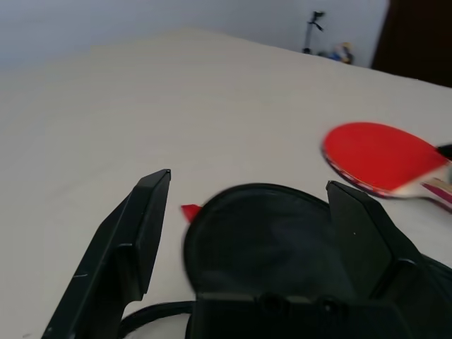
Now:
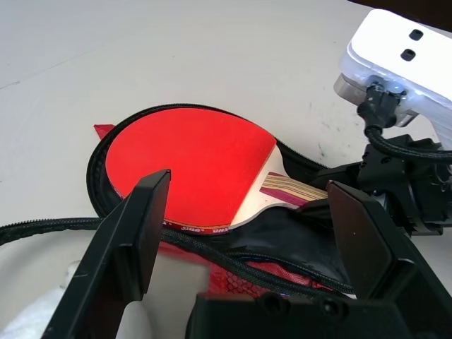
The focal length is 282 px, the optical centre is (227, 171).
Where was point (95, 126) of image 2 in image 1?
[182, 207]
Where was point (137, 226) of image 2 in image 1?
on the gripper
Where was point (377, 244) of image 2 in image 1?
on the gripper
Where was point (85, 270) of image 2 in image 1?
on the gripper
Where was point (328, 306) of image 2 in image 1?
on the gripper
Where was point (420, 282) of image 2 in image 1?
on the gripper
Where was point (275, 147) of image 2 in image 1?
hidden
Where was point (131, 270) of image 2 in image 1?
on the gripper
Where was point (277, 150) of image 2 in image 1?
hidden
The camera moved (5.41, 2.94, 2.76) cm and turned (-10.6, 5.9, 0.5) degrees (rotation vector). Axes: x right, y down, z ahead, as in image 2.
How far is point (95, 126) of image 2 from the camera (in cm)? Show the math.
Same point in image 1: (182, 207)
Lens distortion: small
Corrected for the turn = (182, 207) rotated by (10.6, -5.9, -0.5) degrees = (152, 155)
Parallax in x = 152 - 95 = 57 px
Pixels from centre = 152 - 227 = -75 px
Depth = (focal length · move right - pixels from centre · move ahead) / parallax = (282 · 5.41 - (-75) · 2.76) / 57 = (1525.62 - (-207)) / 57 = 1732.62 / 57 = 30.4 cm
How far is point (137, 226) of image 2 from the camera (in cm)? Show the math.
Same point in image 1: it moves with the camera, so can't triangulate
Depth by eye ≈ 8.4 cm
